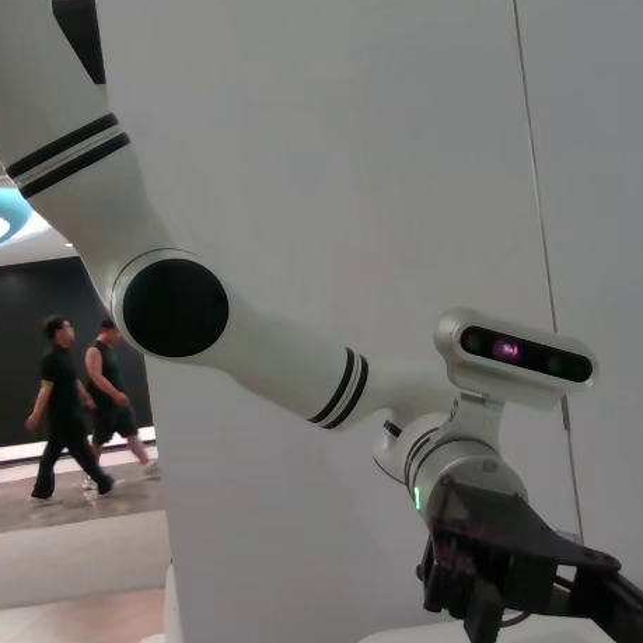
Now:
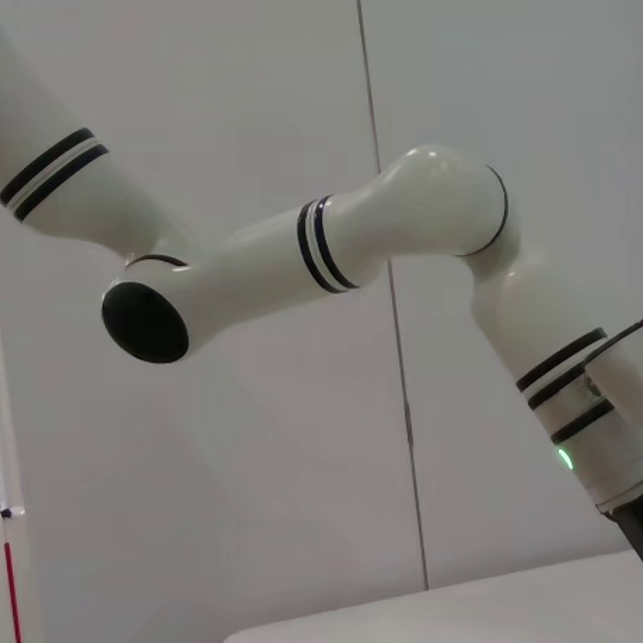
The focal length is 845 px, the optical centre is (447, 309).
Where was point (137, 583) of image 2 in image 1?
[275, 573]
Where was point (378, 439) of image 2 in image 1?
[531, 426]
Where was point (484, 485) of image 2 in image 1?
out of view
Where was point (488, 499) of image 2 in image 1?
out of view
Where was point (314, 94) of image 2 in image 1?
[451, 36]
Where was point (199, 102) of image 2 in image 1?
[327, 55]
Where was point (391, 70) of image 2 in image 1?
[539, 0]
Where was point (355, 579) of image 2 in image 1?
hidden
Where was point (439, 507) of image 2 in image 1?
[604, 508]
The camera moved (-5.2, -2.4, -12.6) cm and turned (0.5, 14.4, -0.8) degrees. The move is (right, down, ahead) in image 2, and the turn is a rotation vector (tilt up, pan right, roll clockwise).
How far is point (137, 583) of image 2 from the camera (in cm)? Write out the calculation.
Same point in image 1: (275, 573)
Lens distortion: small
Without the rotation = (275, 573) rotated by (-0.5, -14.4, 0.8) degrees = (31, 601)
Disparity in x = 31 - 137 = -106 px
Pixels from centre = 31 - 447 = -416 px
Depth = (focal length * move right - pixels from centre * move ahead) / disparity = (845 * (-5.2) - (-416) * (-12.6)) / (-106) = (-4394 - 5241.6) / (-106) = -9635.6 / (-106) = 90.9 cm
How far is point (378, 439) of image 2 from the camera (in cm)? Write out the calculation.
Same point in image 1: (531, 426)
Lens distortion: small
Without the rotation = (531, 426) rotated by (-0.5, -14.4, 0.8) degrees = (316, 434)
Disparity in x = 316 - 378 = -62 px
Pixels from centre = 316 - 447 = -131 px
Depth = (focal length * move right - pixels from centre * move ahead) / disparity = (845 * (-5.2) - (-131) * (-12.6)) / (-62) = (-4394 - 1650.6) / (-62) = -6044.6 / (-62) = 97.5 cm
